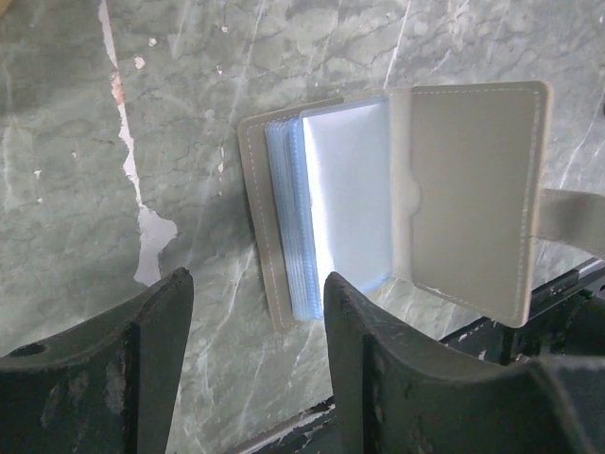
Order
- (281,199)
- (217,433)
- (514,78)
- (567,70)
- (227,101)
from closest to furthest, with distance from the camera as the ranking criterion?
(227,101)
(281,199)
(217,433)
(514,78)
(567,70)

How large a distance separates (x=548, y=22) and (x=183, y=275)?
0.929ft

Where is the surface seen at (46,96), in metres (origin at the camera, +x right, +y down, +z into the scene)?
(-0.084, -0.043, 0.128)

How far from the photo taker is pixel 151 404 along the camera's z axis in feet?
0.32

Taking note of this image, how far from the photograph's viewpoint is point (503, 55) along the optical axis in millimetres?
255

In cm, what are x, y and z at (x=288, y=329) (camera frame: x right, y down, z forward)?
(-0.8, 5.4, 21.7)

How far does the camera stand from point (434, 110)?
186mm

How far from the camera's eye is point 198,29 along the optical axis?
0.492 ft

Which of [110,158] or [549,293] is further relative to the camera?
[549,293]

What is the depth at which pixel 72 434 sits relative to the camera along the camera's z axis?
60 mm

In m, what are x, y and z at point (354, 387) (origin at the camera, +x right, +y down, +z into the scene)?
(0.012, 0.036, 0.093)

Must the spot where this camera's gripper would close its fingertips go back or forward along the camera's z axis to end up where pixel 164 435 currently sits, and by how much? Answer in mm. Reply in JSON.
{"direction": "back", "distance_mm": 37}

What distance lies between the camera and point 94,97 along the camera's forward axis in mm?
136

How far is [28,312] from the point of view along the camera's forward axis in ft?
0.47

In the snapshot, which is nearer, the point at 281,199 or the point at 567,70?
the point at 281,199

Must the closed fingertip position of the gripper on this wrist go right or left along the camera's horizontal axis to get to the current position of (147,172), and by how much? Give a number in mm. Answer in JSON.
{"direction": "left", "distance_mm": 43}

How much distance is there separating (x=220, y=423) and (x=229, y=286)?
0.254 ft

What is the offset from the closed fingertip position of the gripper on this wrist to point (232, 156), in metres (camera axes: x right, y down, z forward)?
(-0.013, -0.048, 0.023)

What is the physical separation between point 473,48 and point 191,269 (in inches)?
7.83

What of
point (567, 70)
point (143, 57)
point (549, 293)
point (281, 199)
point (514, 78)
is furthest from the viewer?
point (549, 293)

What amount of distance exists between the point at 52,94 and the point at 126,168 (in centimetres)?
3.4

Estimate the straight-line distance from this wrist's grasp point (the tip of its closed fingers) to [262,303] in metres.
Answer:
0.06

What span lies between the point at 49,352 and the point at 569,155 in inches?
14.94

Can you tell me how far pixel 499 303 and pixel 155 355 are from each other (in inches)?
5.91

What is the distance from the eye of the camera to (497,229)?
0.575ft

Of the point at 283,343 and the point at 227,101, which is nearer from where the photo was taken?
the point at 227,101

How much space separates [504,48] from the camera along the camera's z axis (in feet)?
0.83
